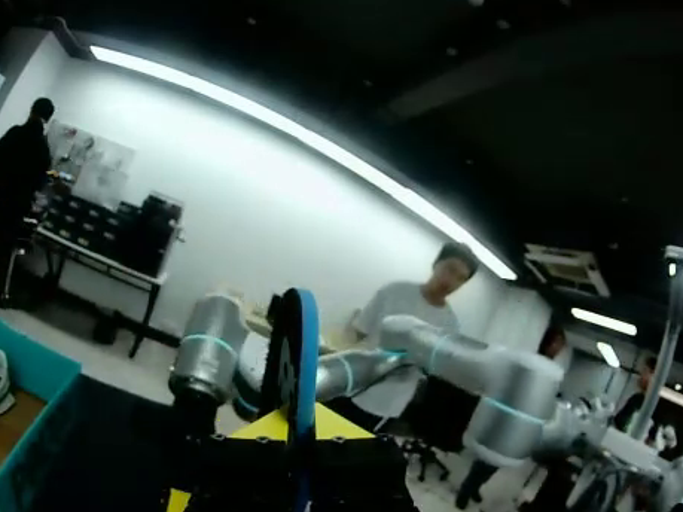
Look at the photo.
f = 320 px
Query: What's the camera depth reading for the surface at [183, 268], in cm?
Result: 276 cm
Query: does the surface at [264, 152] exceed 200 cm in distance from the camera
Result: Yes
Query: closer one? the surface at [445, 207] / the surface at [259, 96]
Result: The surface at [259, 96]
Query: Say the depth of the surface at [198, 152]. I need it in cm.
Result: 274 cm
